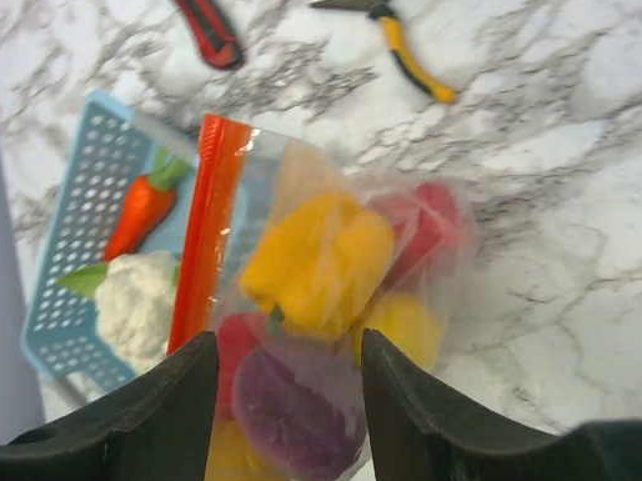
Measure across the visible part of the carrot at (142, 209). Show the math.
True span ≈ 3.8 cm
Edge pixels: (125, 198), (158, 220)
Span in the image = √((158 − 125)² + (220 − 198)²) = 40 px
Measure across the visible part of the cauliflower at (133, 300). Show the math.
True span ≈ 10.4 cm
Edge pixels: (131, 366), (136, 255)
Span in the image = √((136 − 131)² + (366 − 255)²) = 111 px
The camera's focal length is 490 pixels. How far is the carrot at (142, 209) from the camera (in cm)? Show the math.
Depth = focal length × true span ÷ span in the image = 490 × 3.8 ÷ 40 = 46.5 cm
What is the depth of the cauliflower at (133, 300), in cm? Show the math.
Depth = focal length × true span ÷ span in the image = 490 × 10.4 ÷ 111 = 45.9 cm
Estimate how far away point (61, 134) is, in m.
0.591
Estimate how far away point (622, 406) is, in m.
0.318
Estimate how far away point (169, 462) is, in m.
0.095
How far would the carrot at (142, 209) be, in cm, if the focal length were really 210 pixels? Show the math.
Depth = focal length × true span ÷ span in the image = 210 × 3.8 ÷ 40 = 19.9 cm
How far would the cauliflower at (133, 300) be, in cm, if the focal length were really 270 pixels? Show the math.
Depth = focal length × true span ÷ span in the image = 270 × 10.4 ÷ 111 = 25.3 cm
